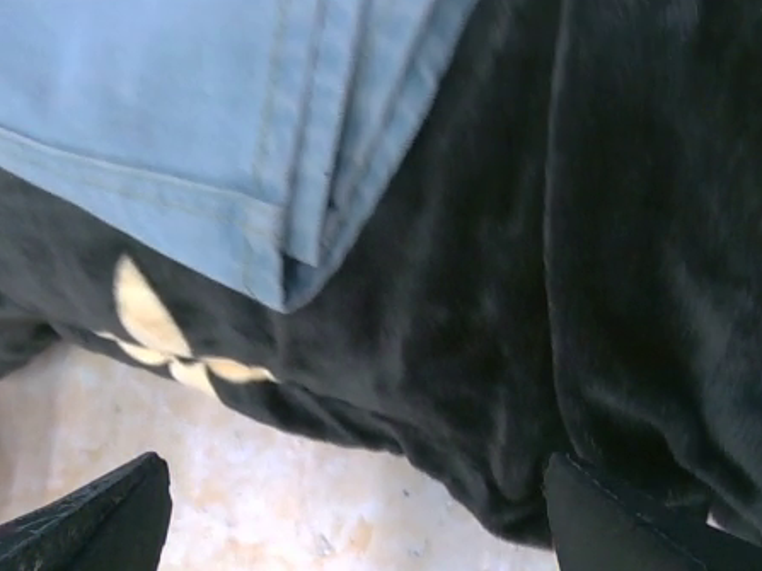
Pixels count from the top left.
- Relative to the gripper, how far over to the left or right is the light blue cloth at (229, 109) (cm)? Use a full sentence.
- The left-right offset of the light blue cloth at (229, 109) with respect to the end effector is 4.1 cm left.
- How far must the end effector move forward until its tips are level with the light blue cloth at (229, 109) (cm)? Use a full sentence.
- Looking down the gripper's axis, the fingertips are behind the light blue cloth at (229, 109) by 11.0 cm.
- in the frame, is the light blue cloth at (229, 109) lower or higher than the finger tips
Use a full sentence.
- The light blue cloth at (229, 109) is higher in the frame.
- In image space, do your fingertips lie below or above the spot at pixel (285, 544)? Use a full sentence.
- The fingertips appear above the spot at pixel (285, 544) in the image.
